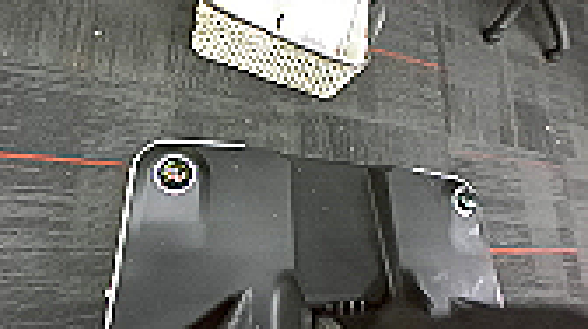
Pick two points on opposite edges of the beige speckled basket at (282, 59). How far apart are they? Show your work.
True size ≈ 36.6 cm
Edge pixels: (197, 25), (342, 84)
Apparent size = √((342 − 197)² + (84 − 25)²) = 157 px
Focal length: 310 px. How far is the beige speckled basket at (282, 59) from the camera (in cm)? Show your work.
Depth = focal length × true size / apparent size = 310 × 36.6 / 157 = 72.3 cm
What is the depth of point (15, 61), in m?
0.612
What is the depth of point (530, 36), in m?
1.385
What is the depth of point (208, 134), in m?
0.737
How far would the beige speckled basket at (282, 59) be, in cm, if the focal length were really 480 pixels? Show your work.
Depth = focal length × true size / apparent size = 480 × 36.6 / 157 = 111.9 cm
